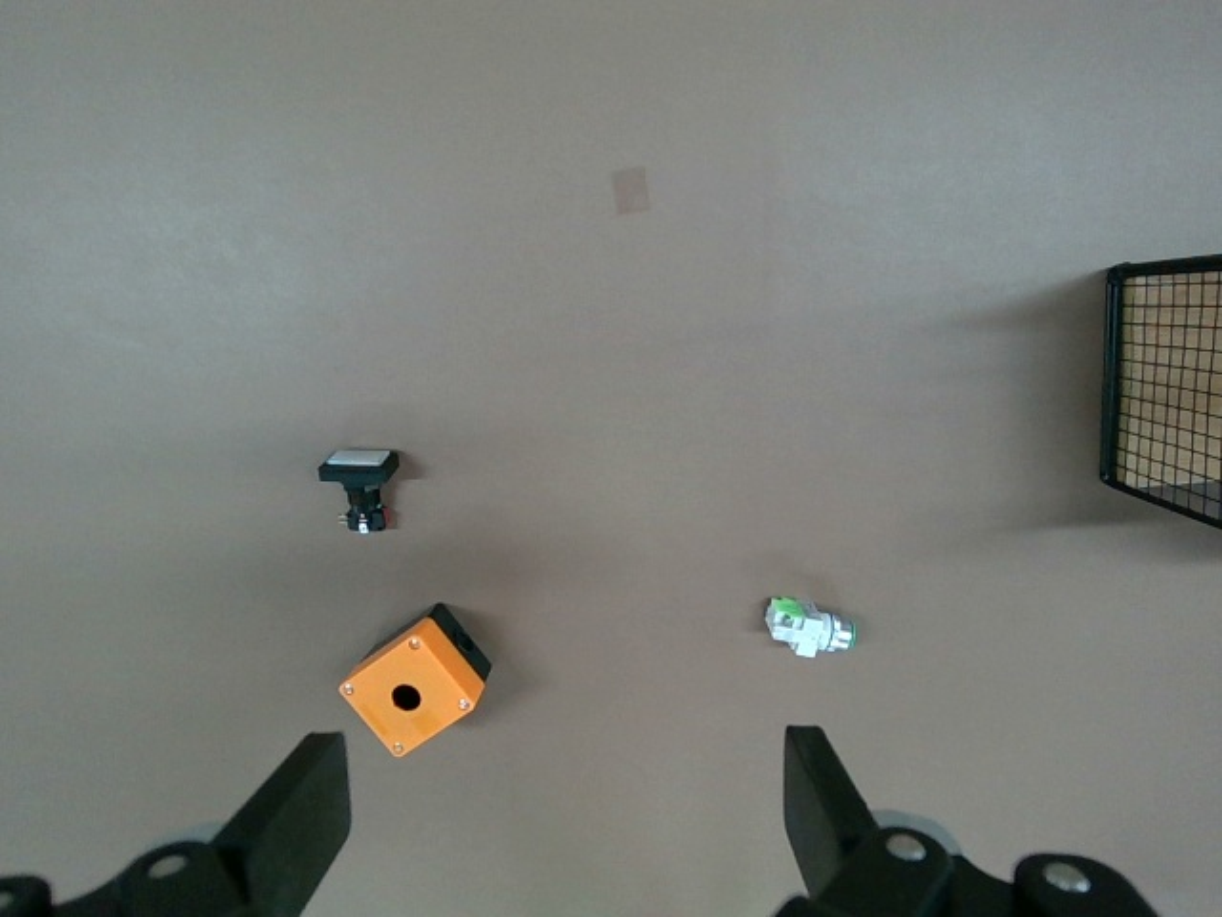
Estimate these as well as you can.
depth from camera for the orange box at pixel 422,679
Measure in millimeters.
536 mm.
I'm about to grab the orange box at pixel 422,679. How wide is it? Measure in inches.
3.8 in.
